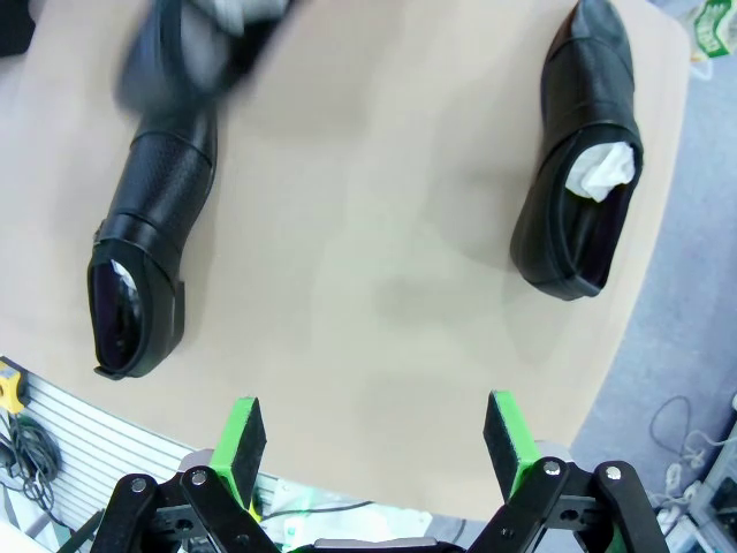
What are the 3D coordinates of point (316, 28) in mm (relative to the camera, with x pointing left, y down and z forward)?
(45, -224, 316)

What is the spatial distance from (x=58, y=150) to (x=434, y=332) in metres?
0.440

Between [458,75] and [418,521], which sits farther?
[418,521]

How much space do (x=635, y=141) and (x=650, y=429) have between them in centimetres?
160.0

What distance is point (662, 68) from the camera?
0.301 meters

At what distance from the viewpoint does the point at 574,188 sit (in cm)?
29.5

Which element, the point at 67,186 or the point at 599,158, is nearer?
the point at 599,158

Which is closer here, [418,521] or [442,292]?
[442,292]

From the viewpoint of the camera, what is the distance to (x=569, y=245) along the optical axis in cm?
29.8

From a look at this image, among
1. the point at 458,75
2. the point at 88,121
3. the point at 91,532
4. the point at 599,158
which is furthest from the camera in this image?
the point at 91,532

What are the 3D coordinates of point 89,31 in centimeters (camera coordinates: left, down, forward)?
(30.0, -27.3, 31.8)

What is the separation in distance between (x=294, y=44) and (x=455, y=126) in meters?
0.158

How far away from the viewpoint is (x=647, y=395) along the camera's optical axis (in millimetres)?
1303

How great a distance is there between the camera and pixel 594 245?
281 mm

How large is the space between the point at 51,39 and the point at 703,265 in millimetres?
1840

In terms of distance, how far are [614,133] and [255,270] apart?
12.25 inches

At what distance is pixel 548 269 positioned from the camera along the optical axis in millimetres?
276

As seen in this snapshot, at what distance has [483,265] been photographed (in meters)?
0.356

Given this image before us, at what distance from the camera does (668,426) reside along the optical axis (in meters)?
1.329

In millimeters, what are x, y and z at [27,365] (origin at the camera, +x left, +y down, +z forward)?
(451, 107, 415)

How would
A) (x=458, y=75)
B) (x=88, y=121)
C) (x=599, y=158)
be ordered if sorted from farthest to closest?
(x=88, y=121) → (x=458, y=75) → (x=599, y=158)

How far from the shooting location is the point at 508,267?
0.356 meters

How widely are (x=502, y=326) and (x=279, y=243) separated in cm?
21.4
